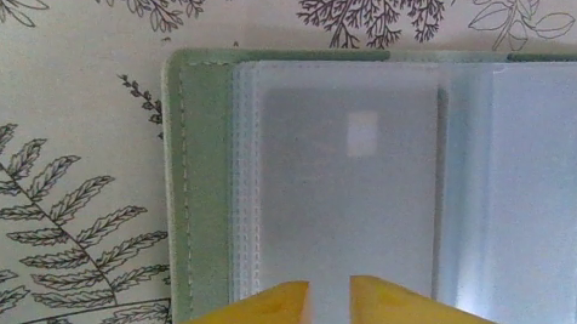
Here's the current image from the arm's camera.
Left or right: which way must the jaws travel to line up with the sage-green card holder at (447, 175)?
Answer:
It's right for the sage-green card holder at (447, 175).
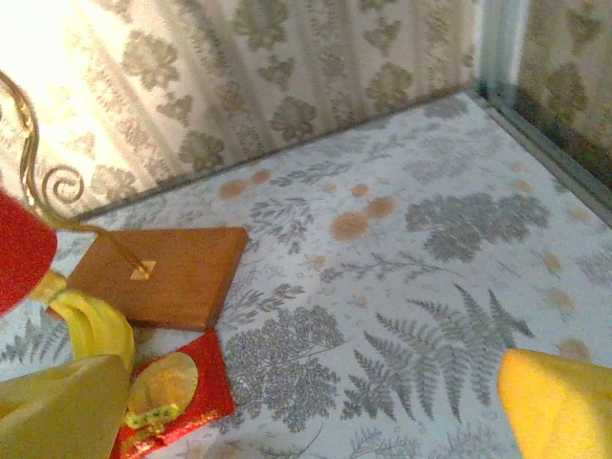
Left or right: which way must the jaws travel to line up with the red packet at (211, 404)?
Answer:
It's left for the red packet at (211, 404).
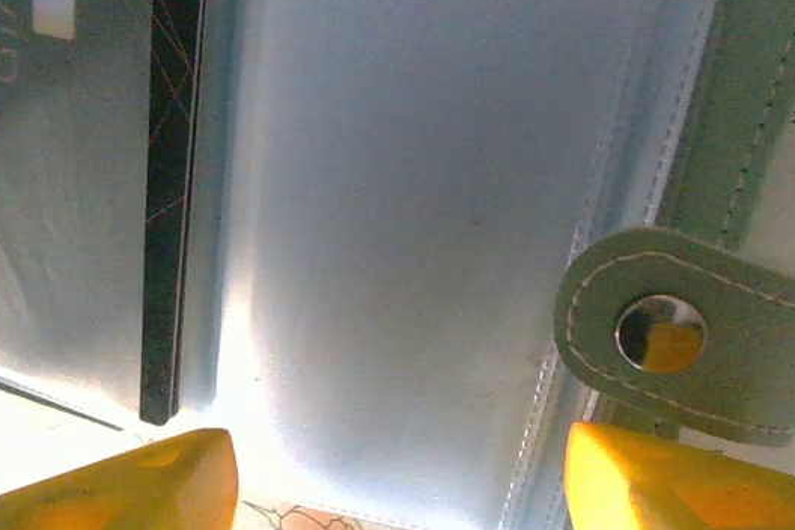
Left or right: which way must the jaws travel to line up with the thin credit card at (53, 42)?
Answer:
It's left for the thin credit card at (53, 42).
